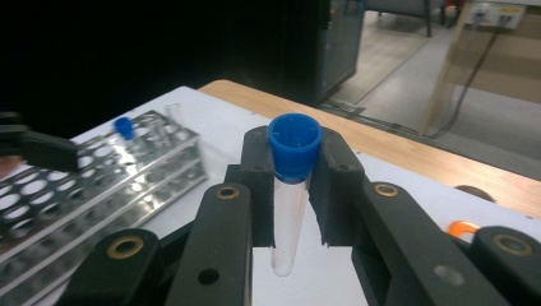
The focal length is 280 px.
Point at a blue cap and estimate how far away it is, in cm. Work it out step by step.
Position in the image: (295, 130)
Edge pixels: (295, 114), (295, 182)
Apparent span = 182 - 114 = 68 px
True span ≈ 2.3 cm
Distance = focal length · true span / apparent span = 280 · 2.3 / 68 = 9.5 cm
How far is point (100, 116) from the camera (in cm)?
103.7
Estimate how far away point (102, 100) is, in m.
1.023
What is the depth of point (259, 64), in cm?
146.5
